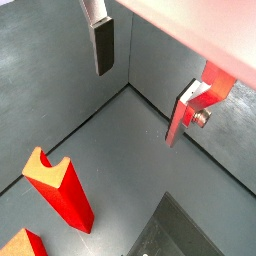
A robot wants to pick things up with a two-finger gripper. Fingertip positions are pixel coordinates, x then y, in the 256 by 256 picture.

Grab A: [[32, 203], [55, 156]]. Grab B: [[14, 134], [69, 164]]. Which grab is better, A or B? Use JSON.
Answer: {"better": "A", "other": "slips"}

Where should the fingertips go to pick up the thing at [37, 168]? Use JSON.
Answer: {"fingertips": [[22, 214], [91, 163]]}

